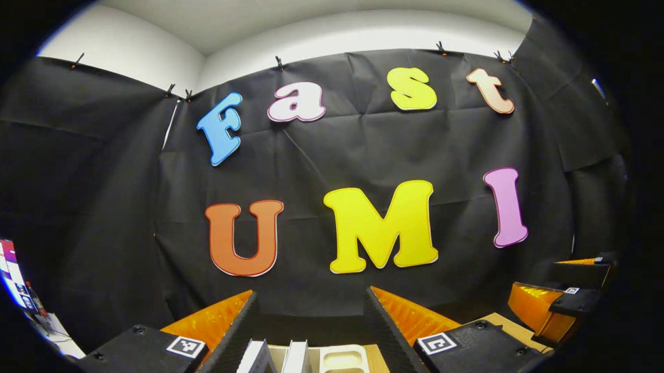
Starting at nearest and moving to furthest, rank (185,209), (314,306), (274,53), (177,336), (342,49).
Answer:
(177,336) → (314,306) → (185,209) → (342,49) → (274,53)

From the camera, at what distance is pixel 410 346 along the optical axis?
0.208ft

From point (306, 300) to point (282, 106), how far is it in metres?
0.768

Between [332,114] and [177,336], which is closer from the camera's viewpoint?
[177,336]

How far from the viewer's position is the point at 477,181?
22.36 inches

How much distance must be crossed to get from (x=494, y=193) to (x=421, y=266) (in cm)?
34.9

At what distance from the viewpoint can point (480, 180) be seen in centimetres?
56.5

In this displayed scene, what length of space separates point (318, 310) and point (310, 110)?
0.760 meters

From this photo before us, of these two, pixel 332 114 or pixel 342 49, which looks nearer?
pixel 332 114

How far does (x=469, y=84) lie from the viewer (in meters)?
0.620

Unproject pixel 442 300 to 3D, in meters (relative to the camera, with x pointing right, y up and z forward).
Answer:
(0.364, -0.401, 0.524)

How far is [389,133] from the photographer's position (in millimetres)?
649

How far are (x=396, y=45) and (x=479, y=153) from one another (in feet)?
2.226

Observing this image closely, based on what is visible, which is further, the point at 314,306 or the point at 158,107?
the point at 158,107

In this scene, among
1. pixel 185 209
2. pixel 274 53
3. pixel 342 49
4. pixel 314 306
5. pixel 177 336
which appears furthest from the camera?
pixel 274 53

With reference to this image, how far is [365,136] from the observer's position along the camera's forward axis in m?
0.660

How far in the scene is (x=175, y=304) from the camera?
1.872ft

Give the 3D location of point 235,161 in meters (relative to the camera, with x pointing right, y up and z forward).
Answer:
(-0.349, 0.108, 0.722)

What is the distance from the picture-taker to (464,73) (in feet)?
2.082

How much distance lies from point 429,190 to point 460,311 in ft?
1.632

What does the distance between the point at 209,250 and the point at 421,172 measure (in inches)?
30.22

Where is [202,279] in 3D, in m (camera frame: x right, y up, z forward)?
(-0.471, -0.383, 0.614)

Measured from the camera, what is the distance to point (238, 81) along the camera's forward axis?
0.834 m
